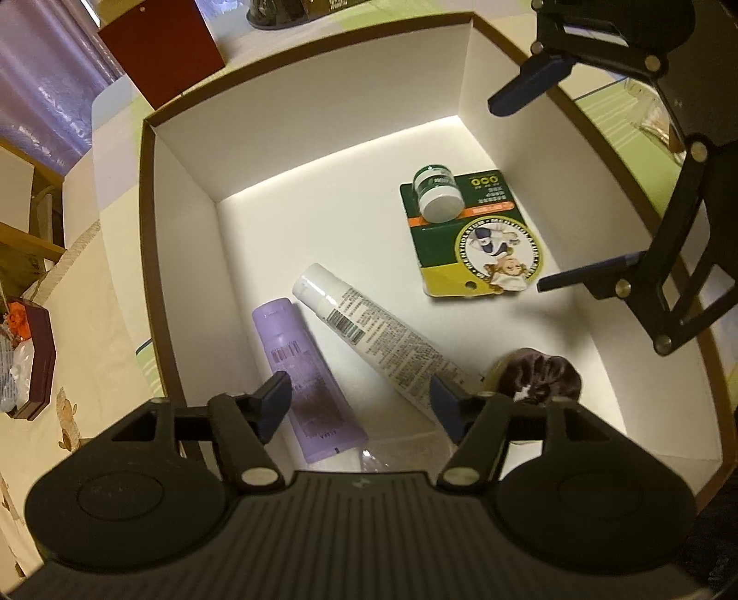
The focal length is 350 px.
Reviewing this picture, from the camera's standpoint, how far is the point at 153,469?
0.05 m

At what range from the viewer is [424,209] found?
9.08 inches

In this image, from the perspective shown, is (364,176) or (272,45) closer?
(364,176)

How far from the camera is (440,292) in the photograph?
0.21 metres

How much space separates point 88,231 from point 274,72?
0.72 metres

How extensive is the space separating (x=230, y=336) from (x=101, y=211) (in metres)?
0.25

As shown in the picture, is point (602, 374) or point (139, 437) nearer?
point (139, 437)

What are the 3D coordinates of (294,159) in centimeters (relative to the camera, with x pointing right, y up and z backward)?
(-5.5, 11.2, -26.9)

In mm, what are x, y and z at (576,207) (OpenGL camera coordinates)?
(139, 55, -186)

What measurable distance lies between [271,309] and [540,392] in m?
0.18

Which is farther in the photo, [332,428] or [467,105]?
[467,105]

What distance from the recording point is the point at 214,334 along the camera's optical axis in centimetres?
18.5

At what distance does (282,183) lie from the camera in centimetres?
27.6

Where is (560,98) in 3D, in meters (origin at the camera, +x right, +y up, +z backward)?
(0.117, 0.114, -0.153)

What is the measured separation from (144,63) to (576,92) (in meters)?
0.49

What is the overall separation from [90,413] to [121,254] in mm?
489

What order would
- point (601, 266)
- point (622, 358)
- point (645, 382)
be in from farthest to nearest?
point (622, 358) > point (645, 382) > point (601, 266)

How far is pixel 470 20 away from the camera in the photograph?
18.1 cm

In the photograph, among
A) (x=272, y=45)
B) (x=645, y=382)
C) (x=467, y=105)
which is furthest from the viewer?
(x=272, y=45)

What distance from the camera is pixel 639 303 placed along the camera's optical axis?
100mm

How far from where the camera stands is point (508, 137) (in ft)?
0.74

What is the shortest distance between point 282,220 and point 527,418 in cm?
23.2

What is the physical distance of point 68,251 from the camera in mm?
607
